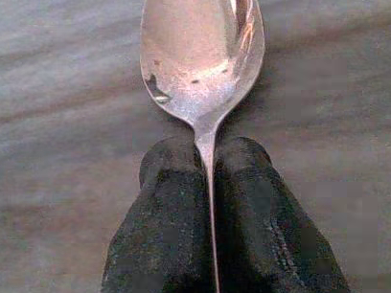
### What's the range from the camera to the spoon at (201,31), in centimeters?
Depth: 12.3 centimeters.

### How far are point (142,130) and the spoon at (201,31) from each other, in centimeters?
About 3.7 centimeters, straight-line.

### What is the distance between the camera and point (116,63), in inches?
It's about 5.5 inches away.

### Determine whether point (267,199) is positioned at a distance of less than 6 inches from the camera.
yes

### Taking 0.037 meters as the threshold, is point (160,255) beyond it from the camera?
yes

